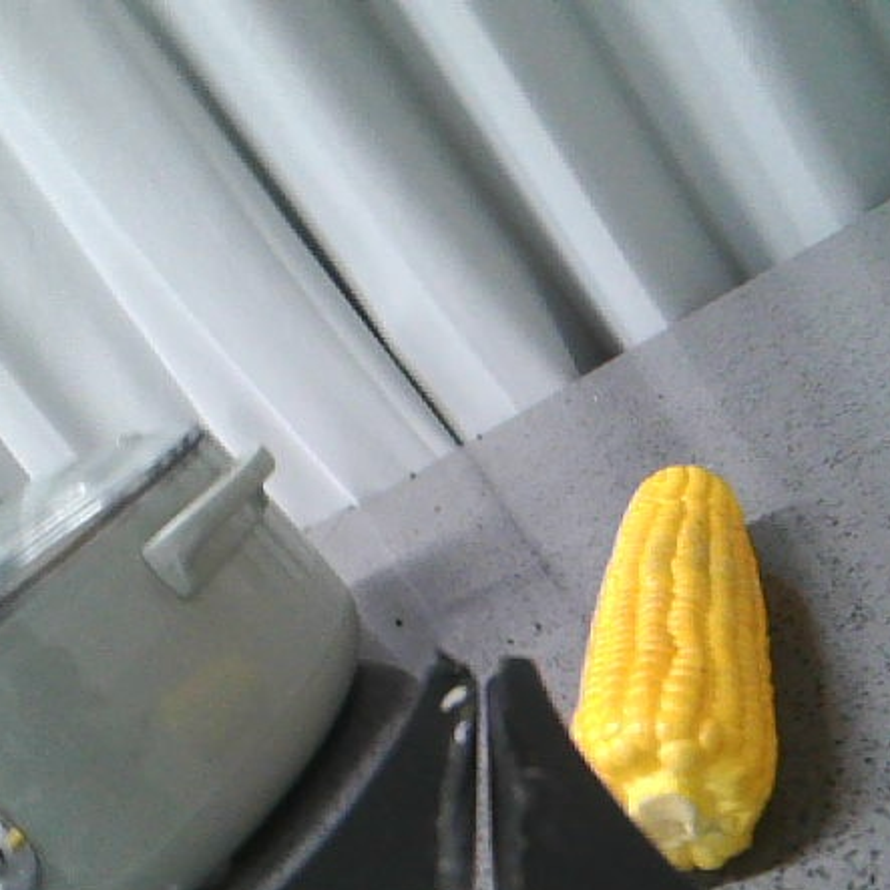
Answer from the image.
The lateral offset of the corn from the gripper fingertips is 4.5 cm right.
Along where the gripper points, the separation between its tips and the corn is 8.6 cm.
